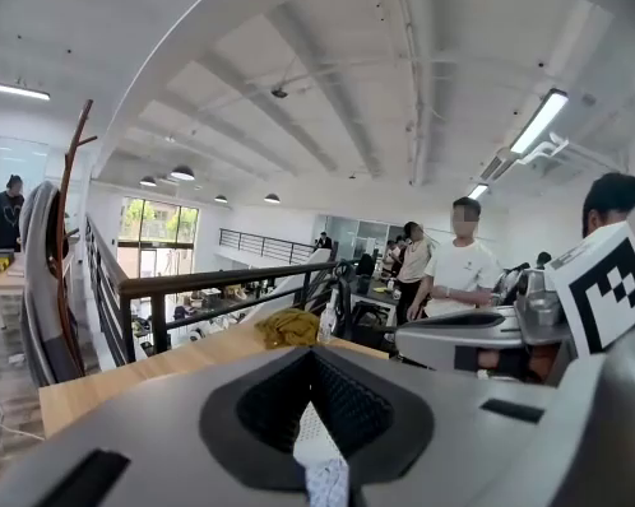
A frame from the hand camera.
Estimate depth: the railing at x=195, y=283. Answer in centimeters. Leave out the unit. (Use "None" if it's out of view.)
82

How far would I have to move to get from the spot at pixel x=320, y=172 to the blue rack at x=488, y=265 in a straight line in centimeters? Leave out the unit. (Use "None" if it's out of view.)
None

